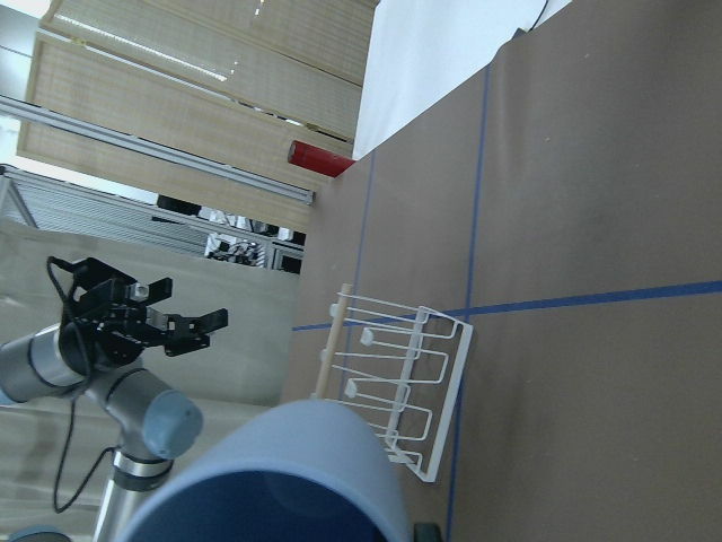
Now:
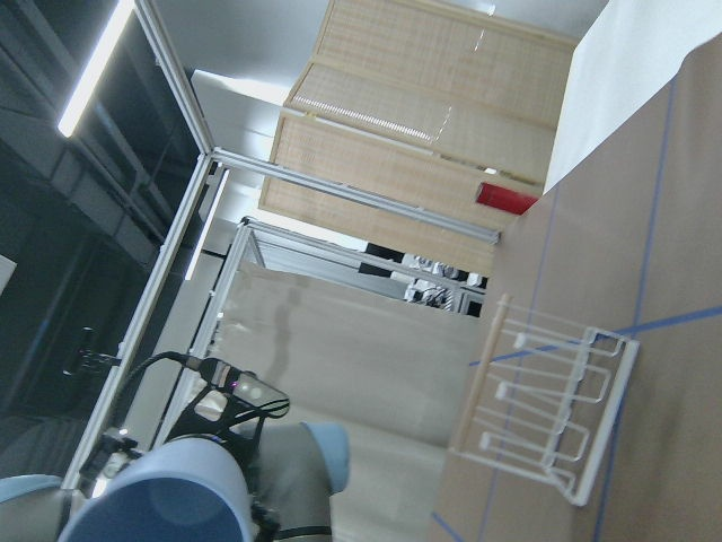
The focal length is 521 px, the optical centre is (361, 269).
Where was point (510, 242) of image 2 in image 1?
[326, 205]
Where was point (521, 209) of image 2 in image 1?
[335, 171]
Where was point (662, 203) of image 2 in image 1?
[490, 187]
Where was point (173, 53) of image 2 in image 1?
out of view
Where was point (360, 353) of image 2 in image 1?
hidden
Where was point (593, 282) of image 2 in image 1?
[422, 259]
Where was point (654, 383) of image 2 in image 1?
[493, 367]
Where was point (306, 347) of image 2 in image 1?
hidden
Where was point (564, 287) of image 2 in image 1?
[391, 260]
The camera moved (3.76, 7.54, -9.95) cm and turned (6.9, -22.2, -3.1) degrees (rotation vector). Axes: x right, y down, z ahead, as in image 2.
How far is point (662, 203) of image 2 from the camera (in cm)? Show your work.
In image 1: (490, 187)
Lens distortion: small
Corrected for the turn = (490, 187) rotated by (-6.9, 22.2, 3.1) degrees = (741, 256)
Parallax in x = 741 - 662 = 79 px
Pixels from centre = 741 - 361 = 380 px
Depth = (focal length × move right - pixels from centre × move ahead) / parallax = (521 × 3.76 - 380 × (-9.95)) / 79 = (1958.96 - (-3781)) / 79 = 5739.96 / 79 = 72.7 cm
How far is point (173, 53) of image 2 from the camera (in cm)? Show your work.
In image 1: out of view, so can't triangulate
Depth ≈ 118.3 cm
